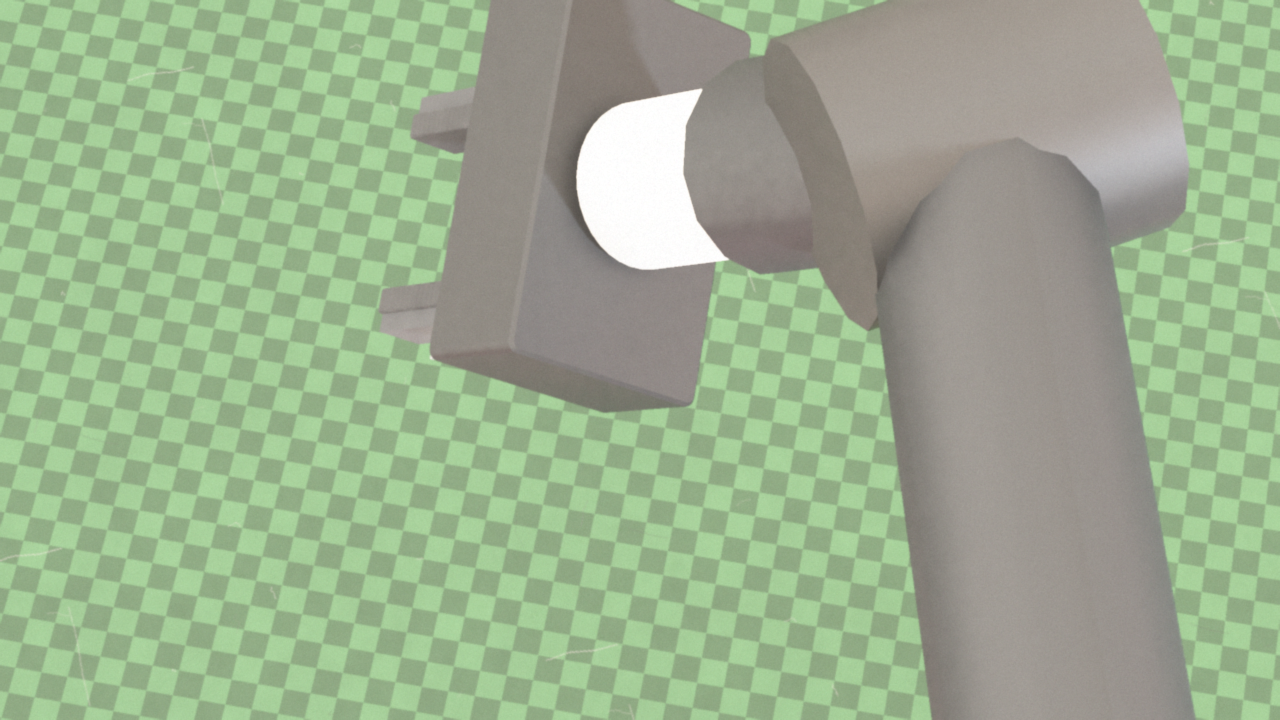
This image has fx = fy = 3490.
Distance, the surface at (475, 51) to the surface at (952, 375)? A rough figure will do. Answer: 5ft.
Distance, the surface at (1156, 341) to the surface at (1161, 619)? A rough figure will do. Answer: 5ft.
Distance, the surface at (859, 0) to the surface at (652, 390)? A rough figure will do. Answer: 5ft.
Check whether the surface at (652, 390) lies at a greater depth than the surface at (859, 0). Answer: No.
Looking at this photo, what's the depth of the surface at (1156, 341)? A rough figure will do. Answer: 7ft.
